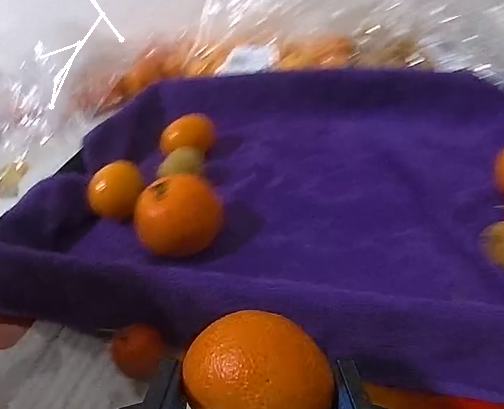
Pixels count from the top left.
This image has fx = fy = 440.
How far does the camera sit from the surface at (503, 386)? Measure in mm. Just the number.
121
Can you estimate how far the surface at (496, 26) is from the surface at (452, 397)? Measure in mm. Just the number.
262
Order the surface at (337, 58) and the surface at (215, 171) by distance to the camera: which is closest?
surface at (215, 171)
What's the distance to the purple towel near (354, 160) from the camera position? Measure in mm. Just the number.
256
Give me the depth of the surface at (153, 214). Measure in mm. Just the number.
201
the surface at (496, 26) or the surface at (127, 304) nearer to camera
surface at (127, 304)
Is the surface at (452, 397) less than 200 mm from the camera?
yes
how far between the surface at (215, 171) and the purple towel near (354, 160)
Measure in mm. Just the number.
87
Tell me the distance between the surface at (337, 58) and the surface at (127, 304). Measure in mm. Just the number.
274
